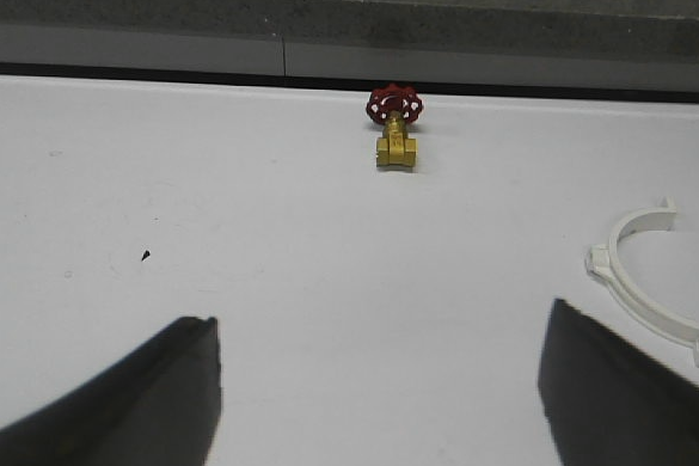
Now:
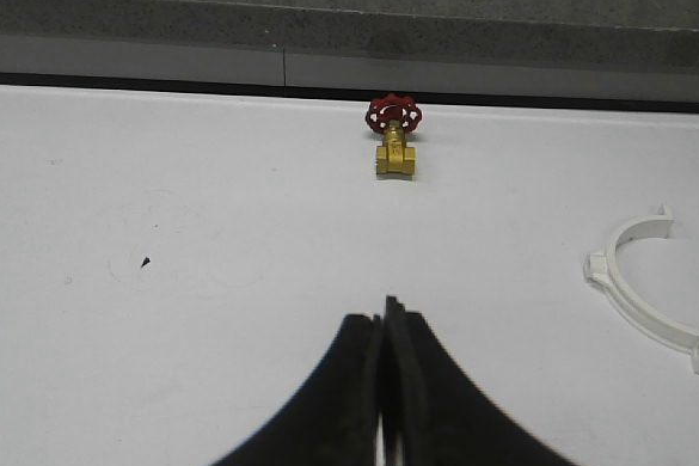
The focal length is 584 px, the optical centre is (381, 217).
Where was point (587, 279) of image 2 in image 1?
[589, 272]
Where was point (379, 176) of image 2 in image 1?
[380, 168]
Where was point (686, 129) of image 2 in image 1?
[689, 119]
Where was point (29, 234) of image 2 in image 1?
[28, 227]
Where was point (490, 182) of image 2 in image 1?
[492, 173]
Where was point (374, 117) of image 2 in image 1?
[375, 108]
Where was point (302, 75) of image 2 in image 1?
[302, 65]
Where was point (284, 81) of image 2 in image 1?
[284, 71]
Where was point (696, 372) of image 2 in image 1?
[697, 365]
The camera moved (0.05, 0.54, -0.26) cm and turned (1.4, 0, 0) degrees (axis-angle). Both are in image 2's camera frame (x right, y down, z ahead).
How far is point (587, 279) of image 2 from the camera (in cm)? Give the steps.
Same point in image 1: (589, 272)
Lens distortion: small
With the camera's turn undone = (589, 272) rotated by (-1.4, 0, 0) degrees = (590, 286)
Shift in y = 286 - 279 = 7 px, too small to triangulate
Estimated depth ≈ 44.2 cm
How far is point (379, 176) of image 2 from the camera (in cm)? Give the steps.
Same point in image 1: (380, 168)
Lens distortion: small
With the camera's turn undone = (380, 168) rotated by (-1.4, 0, 0) degrees = (380, 182)
Shift in y = 182 - 176 = 6 px, too small to triangulate
Estimated depth ≈ 51.4 cm
